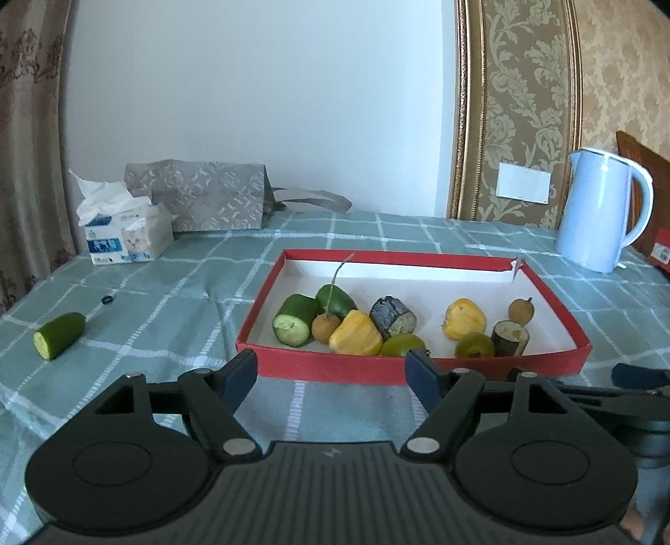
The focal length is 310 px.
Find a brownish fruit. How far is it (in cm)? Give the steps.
Pixel: (324, 324)
Opposite edges: (316, 339), (332, 314)
Span in the image = sqrt((332 - 316)**2 + (339 - 314)**2) = 30 px
True span ~ 2.6 cm
Depth = focal length * true span / span in the image = 310 * 2.6 / 30 = 26.9 cm
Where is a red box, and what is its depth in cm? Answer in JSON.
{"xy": [434, 281], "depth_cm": 38.4}
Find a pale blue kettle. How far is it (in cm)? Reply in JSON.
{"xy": [591, 237], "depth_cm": 44.6}
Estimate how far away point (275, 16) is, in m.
0.609
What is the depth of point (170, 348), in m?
0.260
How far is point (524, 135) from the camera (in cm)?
64.2
